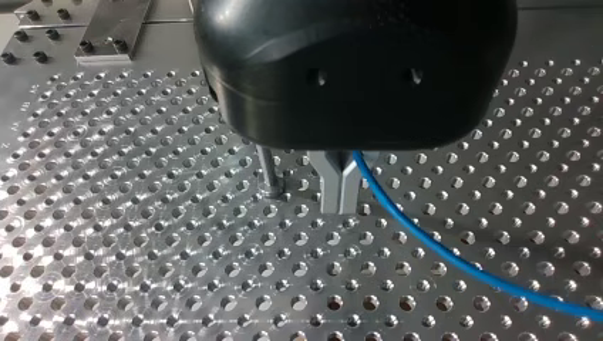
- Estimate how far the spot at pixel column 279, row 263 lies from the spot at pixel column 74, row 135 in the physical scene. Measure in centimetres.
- 19.1 centimetres
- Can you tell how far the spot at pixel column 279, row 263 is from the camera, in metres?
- 0.259 metres
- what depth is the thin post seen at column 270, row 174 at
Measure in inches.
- 10.7 inches
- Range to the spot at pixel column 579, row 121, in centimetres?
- 30.4 centimetres
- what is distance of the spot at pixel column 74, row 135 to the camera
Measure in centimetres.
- 32.6 centimetres
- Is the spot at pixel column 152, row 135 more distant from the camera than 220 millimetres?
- yes
